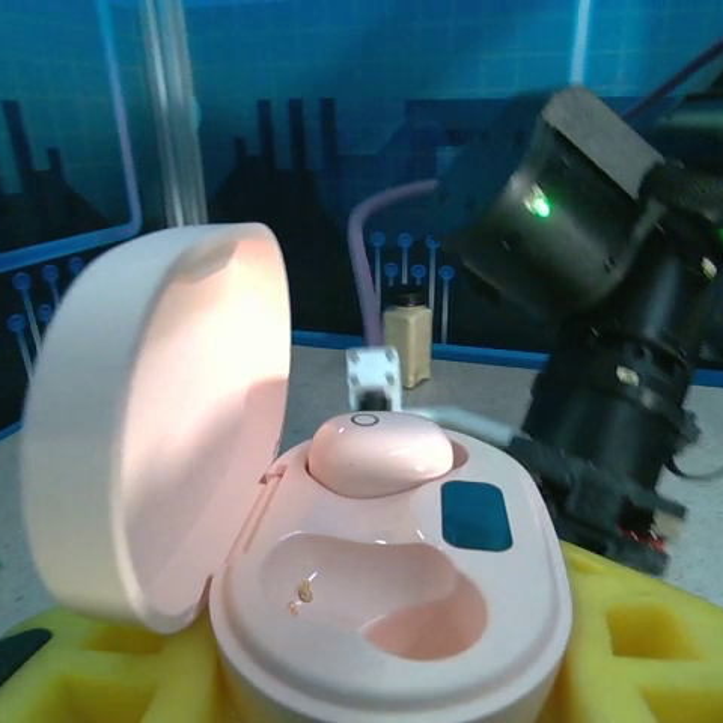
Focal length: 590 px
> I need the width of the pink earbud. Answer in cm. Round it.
2 centimeters
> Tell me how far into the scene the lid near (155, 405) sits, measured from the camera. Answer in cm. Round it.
7 centimeters
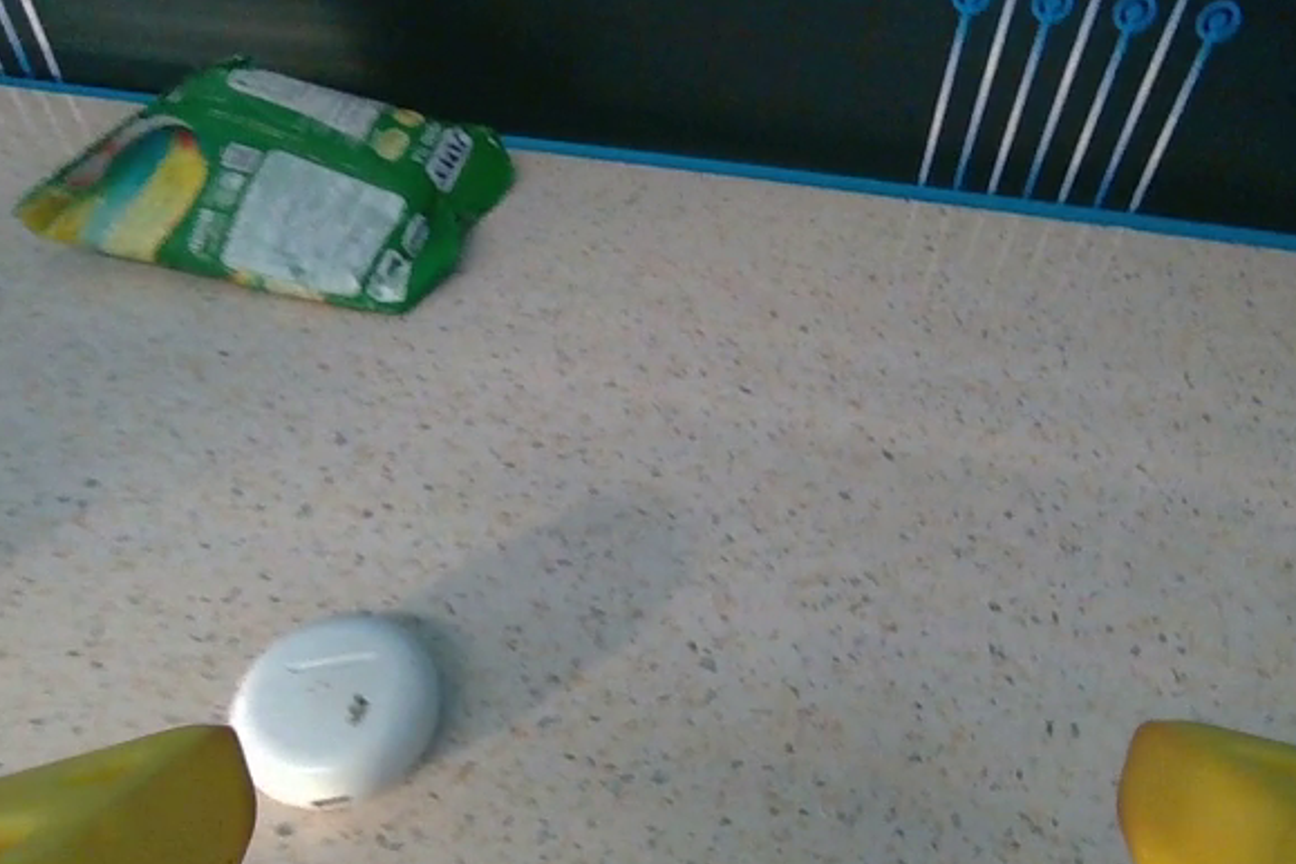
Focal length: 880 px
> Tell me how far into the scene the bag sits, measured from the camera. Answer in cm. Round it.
36 centimeters
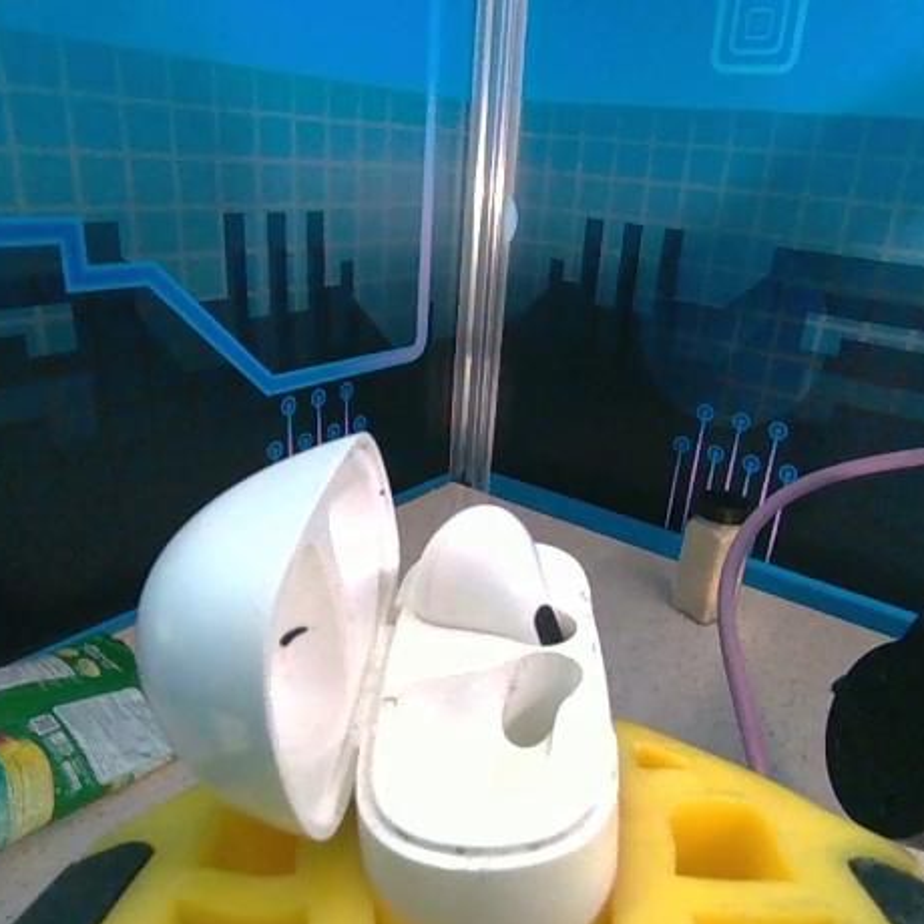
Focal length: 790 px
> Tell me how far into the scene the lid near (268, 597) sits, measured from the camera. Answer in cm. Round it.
5 centimeters
